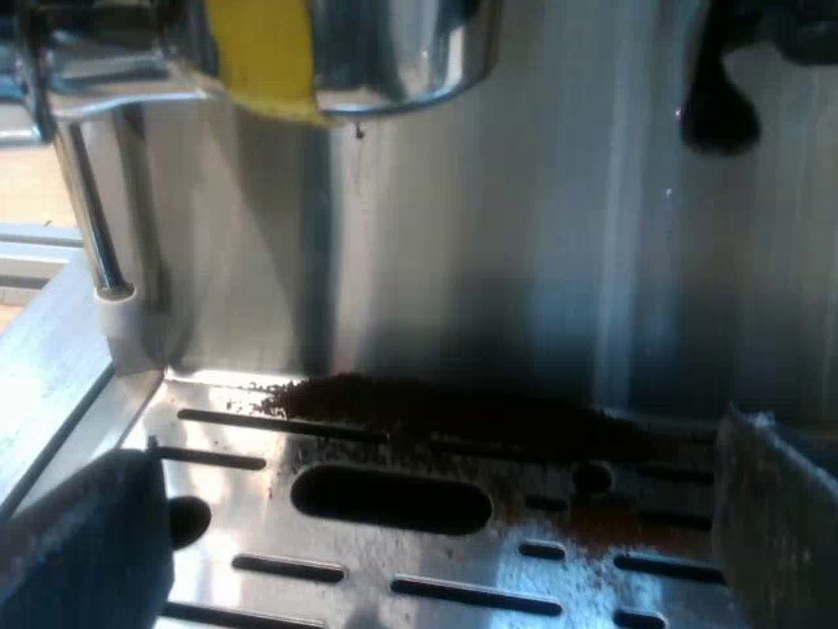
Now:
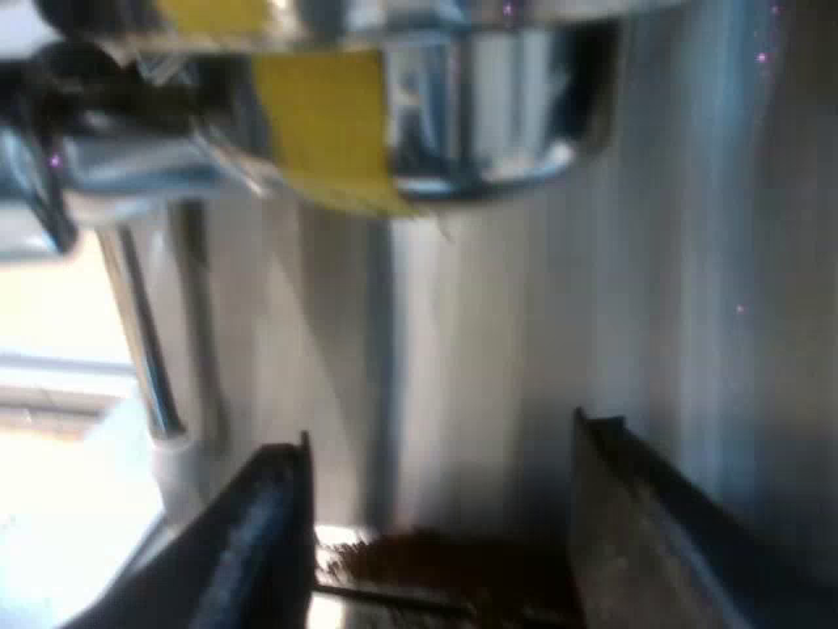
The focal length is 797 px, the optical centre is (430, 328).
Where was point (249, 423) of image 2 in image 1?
[189, 285]
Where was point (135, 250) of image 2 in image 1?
[78, 126]
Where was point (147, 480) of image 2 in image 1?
[94, 337]
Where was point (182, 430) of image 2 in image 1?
[129, 290]
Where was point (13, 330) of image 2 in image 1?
out of view
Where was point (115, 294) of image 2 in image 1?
[61, 166]
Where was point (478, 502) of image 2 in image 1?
[393, 351]
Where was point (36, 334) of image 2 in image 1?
out of view
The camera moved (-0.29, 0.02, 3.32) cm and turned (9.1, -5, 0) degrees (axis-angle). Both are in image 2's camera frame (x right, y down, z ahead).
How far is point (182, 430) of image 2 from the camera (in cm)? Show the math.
In image 1: (129, 290)
Lens distortion: small
Corrected for the turn = (129, 290) rotated by (-9.1, 5, 0) degrees = (205, 416)
Shift in x = 205 - 182 = 23 px
Pixels from centre = 205 - 430 = -225 px
Depth = (focal length * move right - pixels from centre * move ahead) / shift = (797 * (-0.29) - (-225) * 3.32) / 23 = (-231.13 - (-747)) / 23 = 515.87 / 23 = 22.4 cm
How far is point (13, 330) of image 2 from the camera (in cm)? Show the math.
In image 1: out of view, so can't triangulate
Depth: about 48.8 cm
